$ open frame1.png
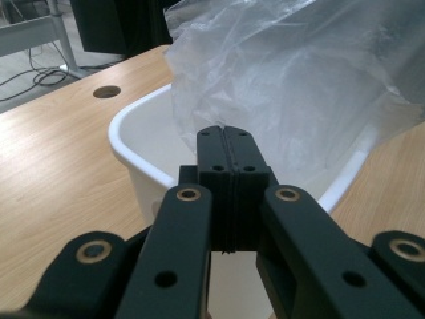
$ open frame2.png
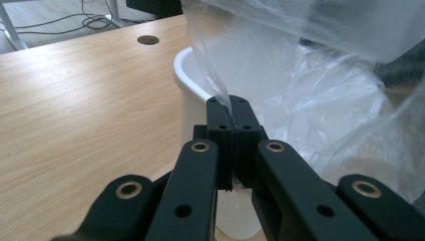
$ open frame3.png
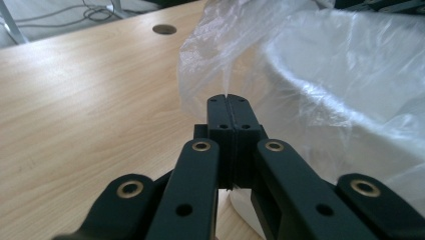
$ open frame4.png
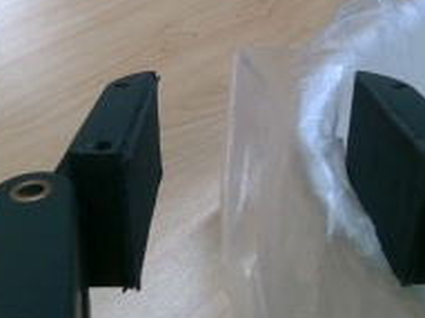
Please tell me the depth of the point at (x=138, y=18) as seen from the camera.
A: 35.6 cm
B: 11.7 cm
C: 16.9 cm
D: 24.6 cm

A

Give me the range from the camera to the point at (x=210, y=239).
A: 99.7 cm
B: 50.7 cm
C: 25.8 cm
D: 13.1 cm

C

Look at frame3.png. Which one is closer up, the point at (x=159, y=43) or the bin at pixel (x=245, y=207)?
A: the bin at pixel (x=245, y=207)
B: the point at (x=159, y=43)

A

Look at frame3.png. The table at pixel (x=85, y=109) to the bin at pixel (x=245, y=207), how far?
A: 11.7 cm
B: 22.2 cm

B

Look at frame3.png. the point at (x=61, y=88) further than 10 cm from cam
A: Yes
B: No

A

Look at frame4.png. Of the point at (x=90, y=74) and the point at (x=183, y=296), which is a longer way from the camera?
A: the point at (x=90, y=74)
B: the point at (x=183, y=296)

A

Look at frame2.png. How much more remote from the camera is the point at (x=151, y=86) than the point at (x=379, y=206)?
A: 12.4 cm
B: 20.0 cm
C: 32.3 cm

C

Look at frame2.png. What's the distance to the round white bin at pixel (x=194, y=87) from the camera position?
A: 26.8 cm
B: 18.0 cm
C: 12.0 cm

C

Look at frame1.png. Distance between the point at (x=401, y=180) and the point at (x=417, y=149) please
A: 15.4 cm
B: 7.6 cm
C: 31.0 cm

B

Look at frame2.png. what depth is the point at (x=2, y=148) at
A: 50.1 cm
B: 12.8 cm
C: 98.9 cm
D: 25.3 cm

D

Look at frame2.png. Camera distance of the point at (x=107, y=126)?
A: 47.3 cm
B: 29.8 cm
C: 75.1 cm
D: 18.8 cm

B

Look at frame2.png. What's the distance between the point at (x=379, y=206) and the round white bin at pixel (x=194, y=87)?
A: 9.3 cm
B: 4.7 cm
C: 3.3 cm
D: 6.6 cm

A

